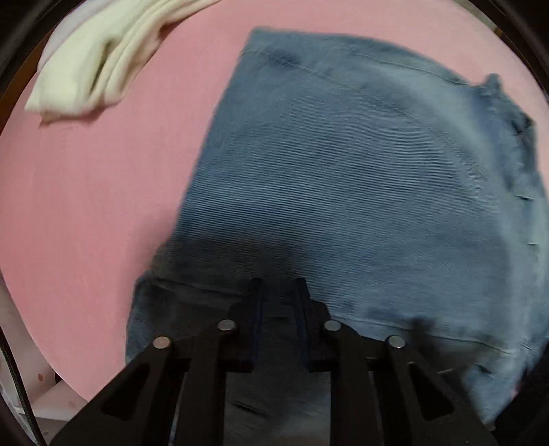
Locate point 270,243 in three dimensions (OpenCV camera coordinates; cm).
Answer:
(-0.2, 0.7, 12.3)

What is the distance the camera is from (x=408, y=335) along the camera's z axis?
0.385 feet

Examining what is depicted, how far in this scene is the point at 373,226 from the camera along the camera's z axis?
0.117m

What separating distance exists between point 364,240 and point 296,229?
1.63 inches

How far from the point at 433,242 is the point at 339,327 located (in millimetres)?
96

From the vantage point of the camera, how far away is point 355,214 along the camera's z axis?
0.118 m

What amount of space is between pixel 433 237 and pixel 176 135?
0.186 meters

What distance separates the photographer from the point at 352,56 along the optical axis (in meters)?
0.127

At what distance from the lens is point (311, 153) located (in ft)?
0.400

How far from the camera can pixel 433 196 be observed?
0.115 metres

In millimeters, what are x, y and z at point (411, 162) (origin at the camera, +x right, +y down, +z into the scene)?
(94, -47, 116)

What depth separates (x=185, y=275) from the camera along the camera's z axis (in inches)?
5.08

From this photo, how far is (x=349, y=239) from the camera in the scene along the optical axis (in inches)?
4.69
